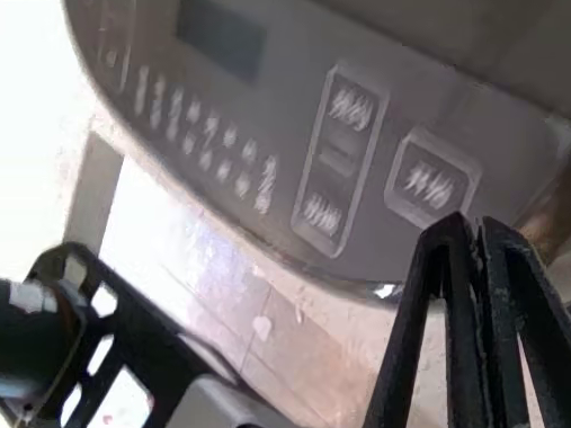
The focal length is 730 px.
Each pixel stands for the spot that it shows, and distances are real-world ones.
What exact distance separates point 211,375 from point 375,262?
0.337 metres

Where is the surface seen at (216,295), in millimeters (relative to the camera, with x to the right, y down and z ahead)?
(-47, 59, 537)

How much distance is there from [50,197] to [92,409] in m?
0.230

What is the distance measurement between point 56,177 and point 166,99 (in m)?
0.493

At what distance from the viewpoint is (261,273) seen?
1.637 ft

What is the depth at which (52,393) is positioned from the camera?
0.569 meters

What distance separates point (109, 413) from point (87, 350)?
0.055 metres

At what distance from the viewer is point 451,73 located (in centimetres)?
15.6

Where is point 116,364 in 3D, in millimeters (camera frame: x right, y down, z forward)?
(-120, 110, 550)

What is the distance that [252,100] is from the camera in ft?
0.677

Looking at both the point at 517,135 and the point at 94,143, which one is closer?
the point at 517,135

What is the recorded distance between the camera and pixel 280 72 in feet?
0.644

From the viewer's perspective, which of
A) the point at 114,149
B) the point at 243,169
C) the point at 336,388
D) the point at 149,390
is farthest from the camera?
the point at 114,149

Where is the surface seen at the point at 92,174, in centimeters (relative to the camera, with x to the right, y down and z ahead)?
(-16.0, -3.3, 66.2)

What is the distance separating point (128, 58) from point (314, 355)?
26.1 centimetres

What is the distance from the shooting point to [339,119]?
18.2 centimetres

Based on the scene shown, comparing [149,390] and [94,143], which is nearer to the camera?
[149,390]

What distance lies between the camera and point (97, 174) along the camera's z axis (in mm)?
656

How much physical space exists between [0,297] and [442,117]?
1.485ft

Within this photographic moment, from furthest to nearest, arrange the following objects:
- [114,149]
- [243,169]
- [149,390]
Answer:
1. [114,149]
2. [149,390]
3. [243,169]

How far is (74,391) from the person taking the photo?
1.879ft

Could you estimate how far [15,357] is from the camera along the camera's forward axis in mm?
543
